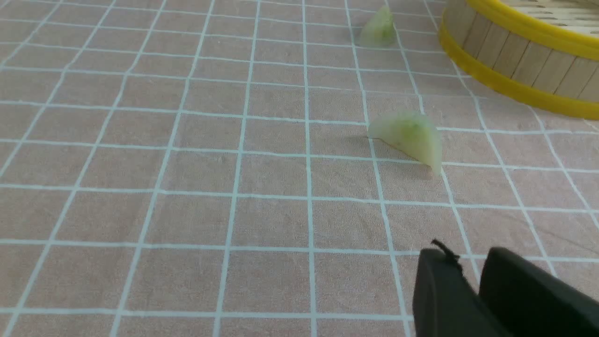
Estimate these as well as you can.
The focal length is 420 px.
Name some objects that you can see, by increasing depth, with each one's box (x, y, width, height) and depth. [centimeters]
- green vegetable piece: [367, 111, 75, 65]; 31.1 cm
- yellow rimmed basket: [439, 0, 160, 120]; 34.3 cm
- green vegetable piece: [358, 6, 38, 41]; 44.1 cm

